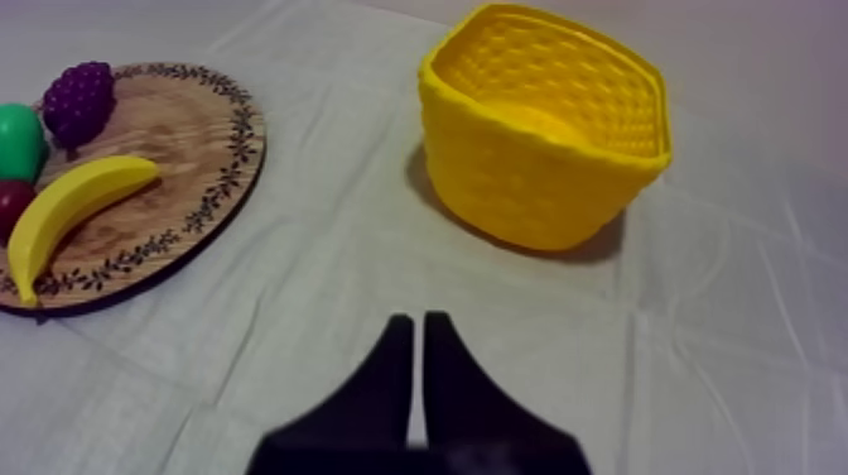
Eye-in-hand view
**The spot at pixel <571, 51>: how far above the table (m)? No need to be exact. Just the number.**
0.08

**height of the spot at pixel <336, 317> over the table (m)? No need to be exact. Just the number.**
0.00

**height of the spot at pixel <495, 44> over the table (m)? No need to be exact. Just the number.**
0.07

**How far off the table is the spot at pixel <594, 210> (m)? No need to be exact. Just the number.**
0.06

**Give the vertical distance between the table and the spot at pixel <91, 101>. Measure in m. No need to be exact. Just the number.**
0.04

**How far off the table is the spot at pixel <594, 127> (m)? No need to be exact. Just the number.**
0.02

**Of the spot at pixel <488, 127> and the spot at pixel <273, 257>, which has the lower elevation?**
spot at pixel <273, 257>

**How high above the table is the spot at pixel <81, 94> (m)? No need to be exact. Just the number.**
0.04

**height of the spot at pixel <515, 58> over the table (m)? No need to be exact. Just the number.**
0.06

